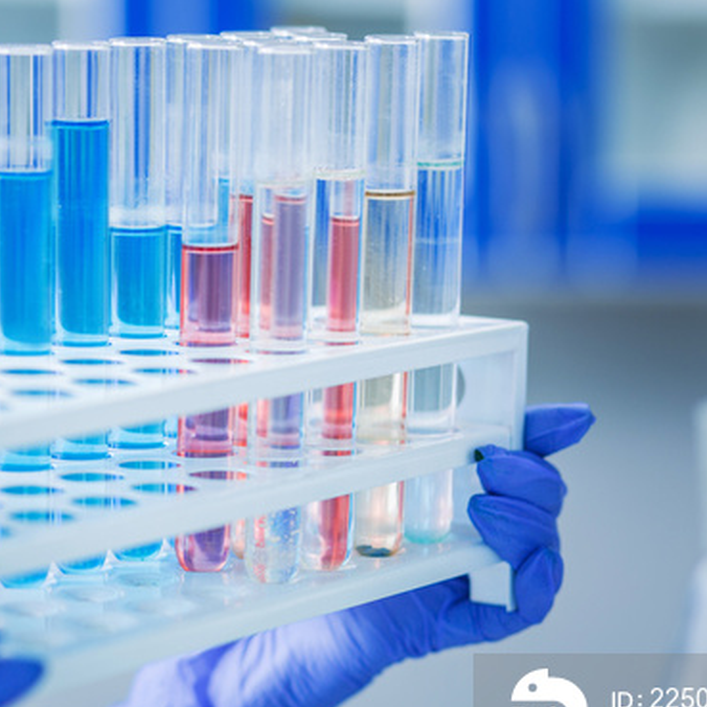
real distance the glass test tube at x=280, y=284 to the spot at x=539, y=495: 103 mm
the glass test tube at x=280, y=284 distance from viewpoint: 692 mm
Distance (the blue nitrile glove at x=319, y=663, the spot at x=410, y=516): 59 mm
Euclidean the spot at x=286, y=198–the spot at x=142, y=255: 42 mm
the blue nitrile glove at x=319, y=663 depth value: 760 mm
